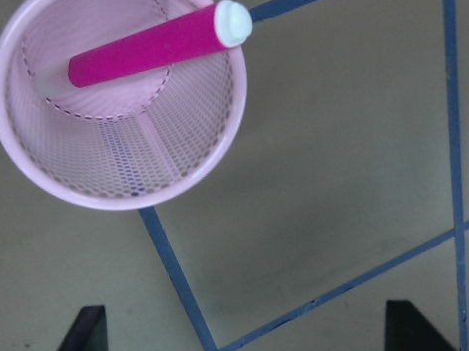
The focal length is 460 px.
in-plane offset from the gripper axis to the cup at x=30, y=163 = left by 0.075 metres, then up by 0.052 metres
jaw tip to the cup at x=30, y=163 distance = 0.091 metres
